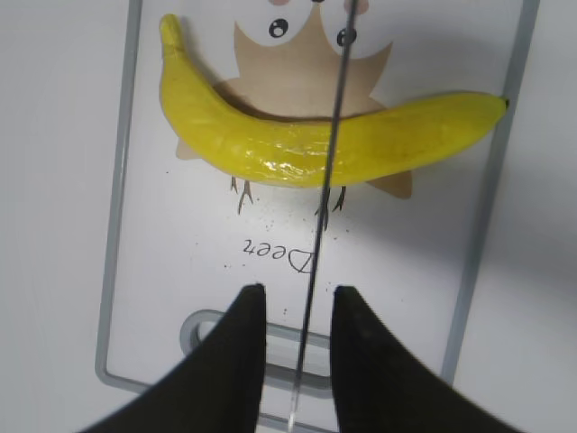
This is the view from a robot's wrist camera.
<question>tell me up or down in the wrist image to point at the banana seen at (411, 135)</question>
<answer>up</answer>
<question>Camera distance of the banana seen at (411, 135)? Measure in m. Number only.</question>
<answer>0.216</answer>
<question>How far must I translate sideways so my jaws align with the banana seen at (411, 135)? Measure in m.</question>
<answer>0.056 to the right</answer>
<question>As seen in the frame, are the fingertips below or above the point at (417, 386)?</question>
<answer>above</answer>
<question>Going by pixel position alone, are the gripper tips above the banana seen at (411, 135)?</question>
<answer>no</answer>
